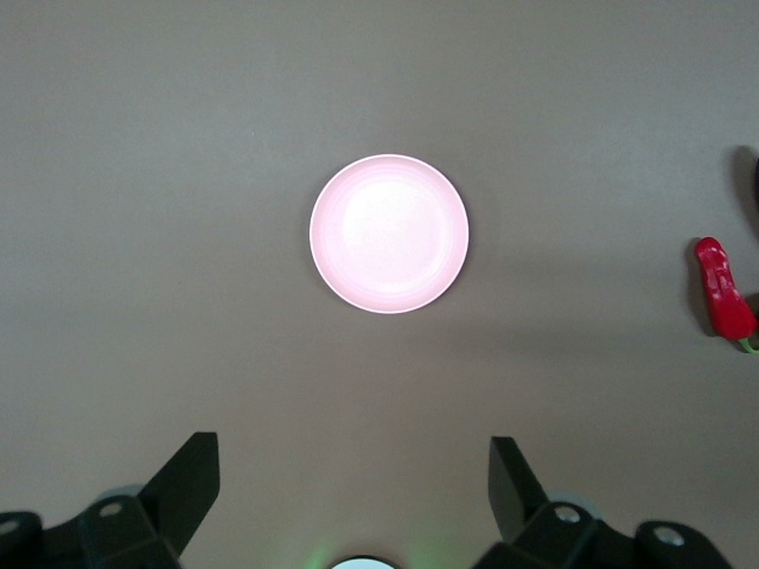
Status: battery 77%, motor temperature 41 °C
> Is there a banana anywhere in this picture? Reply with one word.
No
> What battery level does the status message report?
The battery level is 77%.
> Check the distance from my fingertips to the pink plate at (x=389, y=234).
Looks like 0.443 m.
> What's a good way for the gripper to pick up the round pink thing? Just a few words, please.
Grip it gently by the rim
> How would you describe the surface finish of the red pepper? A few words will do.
Shiny and slightly wrinkled
